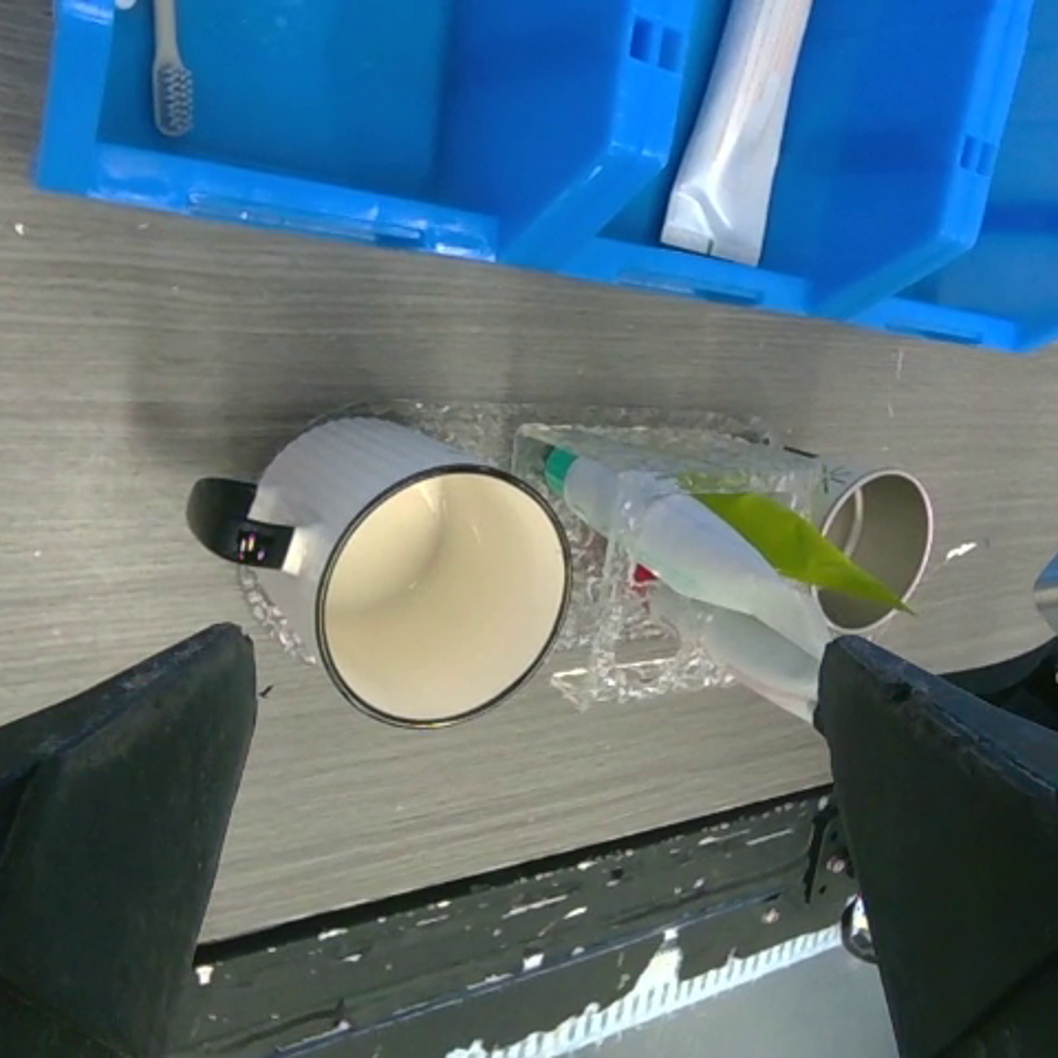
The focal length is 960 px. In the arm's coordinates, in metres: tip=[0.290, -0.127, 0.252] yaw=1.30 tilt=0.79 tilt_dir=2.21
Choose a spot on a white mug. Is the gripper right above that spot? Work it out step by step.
White mug: at (444, 596)
Where the gripper would land: (196, 432)
Gap right in the picture ~ 0.080 m
Gap up in the picture ~ -0.067 m
Picture right, in the arm's axes = (cos(yaw), sin(yaw)) = (cos(1.30), sin(1.30)) = (0.267, 0.964)
Picture up, in the arm's axes = (-sin(yaw), cos(yaw)) = (-0.964, 0.267)
Move = gap right * picture right + gap up * picture up = 0.080 * (0.267, 0.964) + (-0.067) * (-0.964, 0.267) = (0.086, 0.059) m
Target = tip + move = (0.290, -0.127) + (0.086, 0.059) = (0.376, -0.068) m
Distance to move = sqrt(0.086**2 + 0.059**2) = 0.104 m
Lined up (within 0.02 m)? 0.104 >= 0.02, so no
